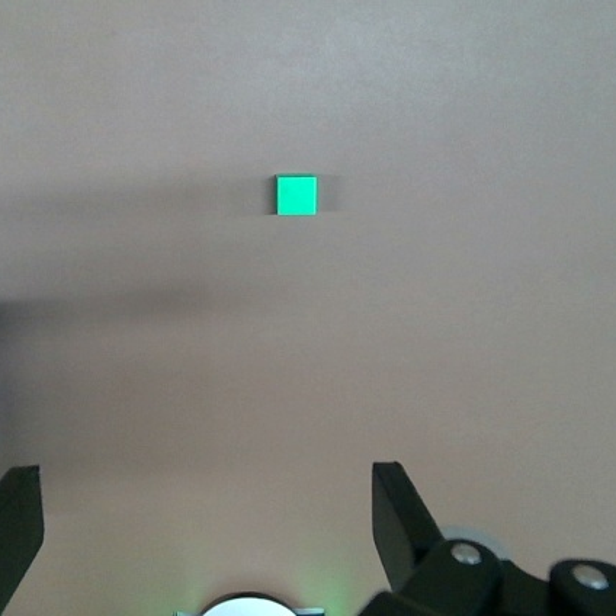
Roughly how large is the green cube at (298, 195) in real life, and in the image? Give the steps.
Real size ≈ 3.7 cm
Edge pixels: (276, 195), (317, 195)
Size in the image = 317 - 276 = 41 px
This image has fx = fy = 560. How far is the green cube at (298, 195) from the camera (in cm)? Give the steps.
Distance = focal length * real size / size in the image = 560 * 3.7 / 41 = 50.5 cm
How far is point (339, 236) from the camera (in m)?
0.558
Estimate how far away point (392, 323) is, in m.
0.581
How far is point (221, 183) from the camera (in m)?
0.547
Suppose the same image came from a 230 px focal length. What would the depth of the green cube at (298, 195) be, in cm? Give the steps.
Distance = focal length * real size / size in the image = 230 * 3.7 / 41 = 20.8 cm
